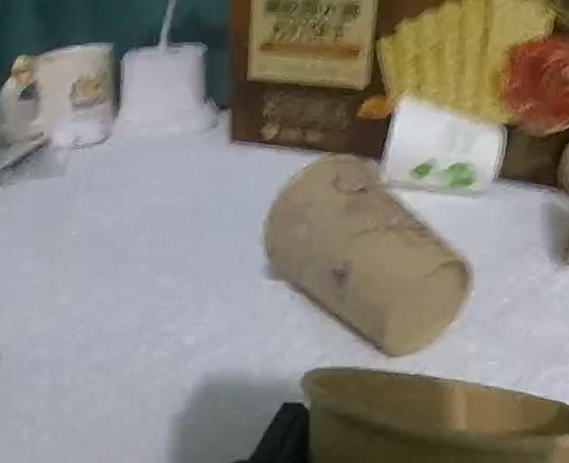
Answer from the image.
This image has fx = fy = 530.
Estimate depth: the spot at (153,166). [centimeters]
The camera is 45 centimeters from the spot at (153,166).
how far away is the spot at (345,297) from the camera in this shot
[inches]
Maybe 9 inches.
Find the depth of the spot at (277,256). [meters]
Approximately 0.26 meters.
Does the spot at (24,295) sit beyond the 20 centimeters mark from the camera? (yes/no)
Yes
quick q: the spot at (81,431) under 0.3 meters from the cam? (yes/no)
Yes
